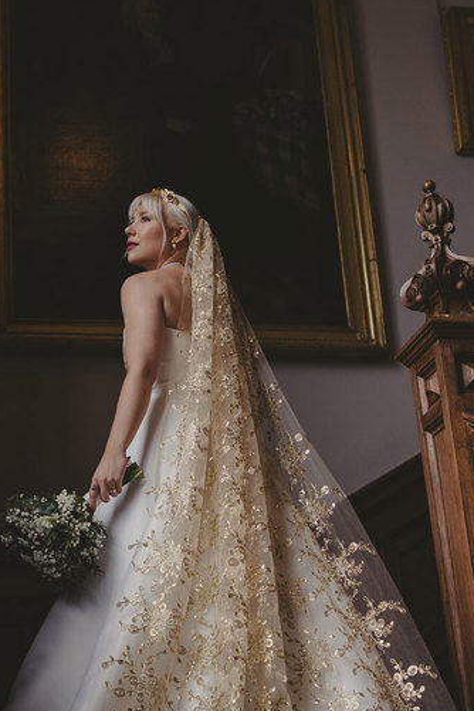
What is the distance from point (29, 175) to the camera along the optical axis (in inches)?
227

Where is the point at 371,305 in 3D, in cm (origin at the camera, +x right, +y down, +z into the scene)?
(66, -24, 598)

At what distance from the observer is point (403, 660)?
3137 mm

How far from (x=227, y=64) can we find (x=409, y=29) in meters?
1.15

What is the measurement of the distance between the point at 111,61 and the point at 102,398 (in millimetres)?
1838

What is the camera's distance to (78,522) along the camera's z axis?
3546mm

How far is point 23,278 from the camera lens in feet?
18.2

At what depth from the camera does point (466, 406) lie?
3575 millimetres

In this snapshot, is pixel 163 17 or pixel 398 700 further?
pixel 163 17

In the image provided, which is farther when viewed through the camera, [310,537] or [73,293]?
[73,293]

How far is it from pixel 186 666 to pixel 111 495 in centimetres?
78

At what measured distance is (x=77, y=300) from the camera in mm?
5556

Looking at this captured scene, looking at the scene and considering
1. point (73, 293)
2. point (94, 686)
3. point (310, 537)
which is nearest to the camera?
point (94, 686)

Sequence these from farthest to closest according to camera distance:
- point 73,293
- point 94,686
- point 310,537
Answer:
point 73,293
point 310,537
point 94,686

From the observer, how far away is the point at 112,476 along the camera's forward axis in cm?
361

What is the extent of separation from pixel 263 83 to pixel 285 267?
3.57ft

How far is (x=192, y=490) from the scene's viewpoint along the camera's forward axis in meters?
3.37

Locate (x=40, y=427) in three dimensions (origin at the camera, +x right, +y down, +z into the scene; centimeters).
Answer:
(-91, 33, 537)

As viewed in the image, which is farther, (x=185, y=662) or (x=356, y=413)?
(x=356, y=413)

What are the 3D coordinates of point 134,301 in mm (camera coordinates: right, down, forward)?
(-347, -180, 3966)

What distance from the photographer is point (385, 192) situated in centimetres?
636

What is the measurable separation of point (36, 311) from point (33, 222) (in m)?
0.47

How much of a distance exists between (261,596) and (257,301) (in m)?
2.88
